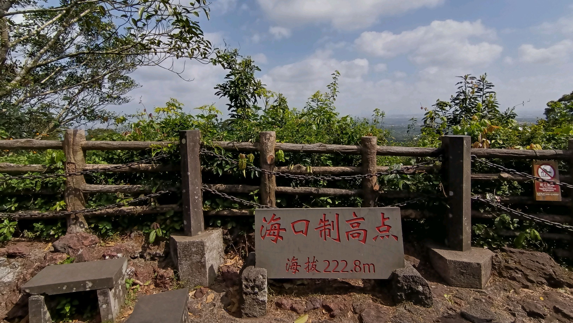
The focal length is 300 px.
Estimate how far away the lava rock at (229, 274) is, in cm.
338.5
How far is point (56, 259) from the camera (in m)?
3.295
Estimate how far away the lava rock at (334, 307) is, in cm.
283.4
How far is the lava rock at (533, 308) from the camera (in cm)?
283.2
